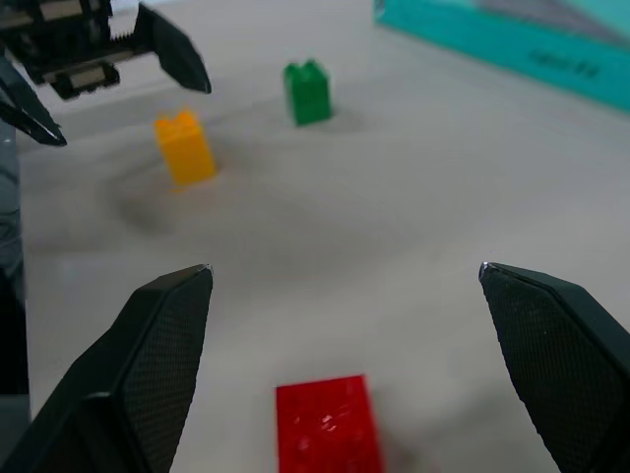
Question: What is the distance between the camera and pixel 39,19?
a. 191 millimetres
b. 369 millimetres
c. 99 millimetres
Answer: a

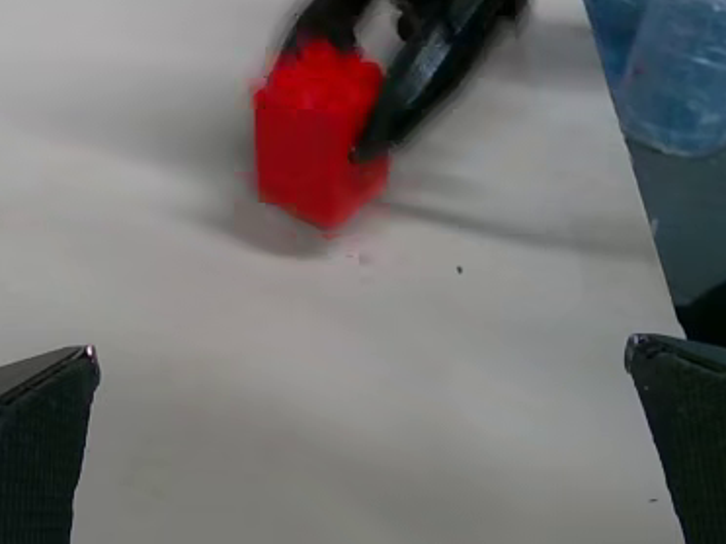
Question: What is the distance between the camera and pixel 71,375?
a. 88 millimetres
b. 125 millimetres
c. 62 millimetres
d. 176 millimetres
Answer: a

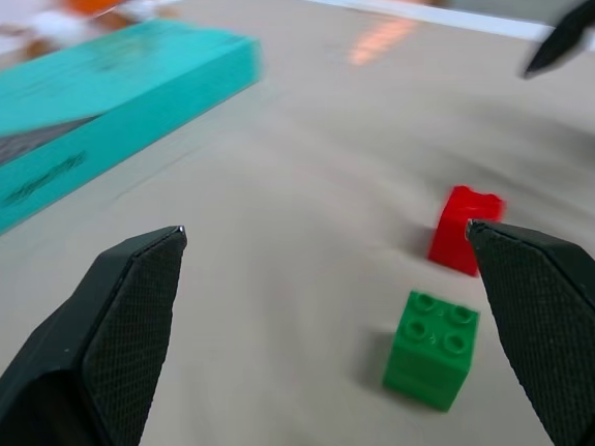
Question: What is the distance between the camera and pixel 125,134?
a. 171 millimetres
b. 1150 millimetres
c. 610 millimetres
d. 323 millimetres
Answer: d

